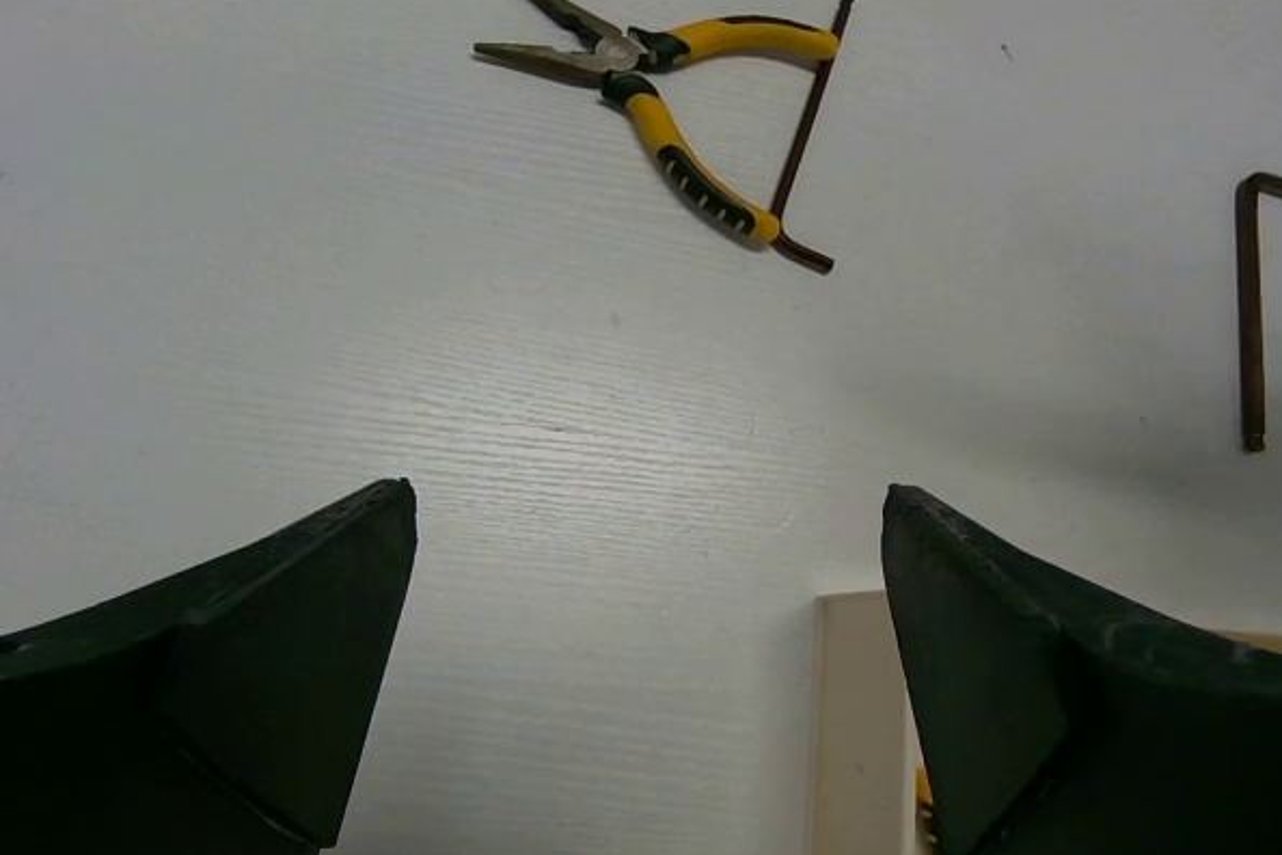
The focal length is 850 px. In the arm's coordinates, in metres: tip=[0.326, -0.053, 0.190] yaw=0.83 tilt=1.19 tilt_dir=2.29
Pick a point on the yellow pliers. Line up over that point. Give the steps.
Yellow pliers: at (611, 59)
Going straight down, the gripper lands at: (528, 585)
Offset right in the image: about 0.021 m
Offset up in the image: about 0.223 m
Image right, in the arm's axes = (cos(yaw), sin(yaw)) = (cos(0.83), sin(0.83)) = (0.675, 0.738)
Image up, in the arm's axes = (-sin(yaw), cos(yaw)) = (-0.738, 0.675)
Move = offset right * image right + offset up * image up = 0.021 * (0.675, 0.738) + 0.223 * (-0.738, 0.675) = (-0.150, 0.166) m
New position = tip + move = (0.326, -0.053) + (-0.150, 0.166) = (0.176, 0.113) m
Length of the move = sqrt((-0.150)^2 + 0.166^2) = 0.224 m
Already lined up (within 0.02 m)? 0.224 >= 0.02, so no
